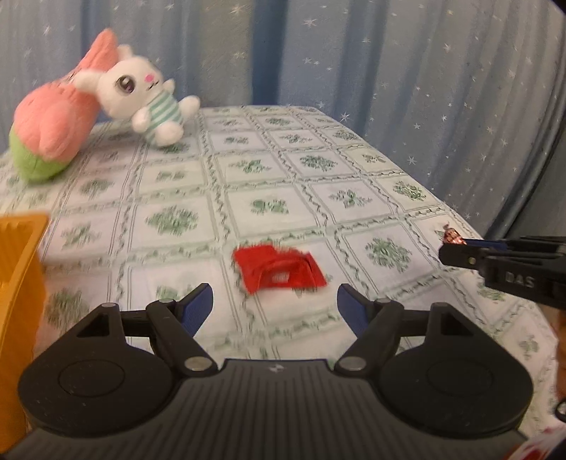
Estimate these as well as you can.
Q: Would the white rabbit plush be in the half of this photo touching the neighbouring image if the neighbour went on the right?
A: No.
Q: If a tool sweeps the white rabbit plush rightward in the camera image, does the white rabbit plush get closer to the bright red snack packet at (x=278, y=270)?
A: Yes.
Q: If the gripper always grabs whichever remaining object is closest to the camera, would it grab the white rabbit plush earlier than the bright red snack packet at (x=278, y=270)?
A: No.
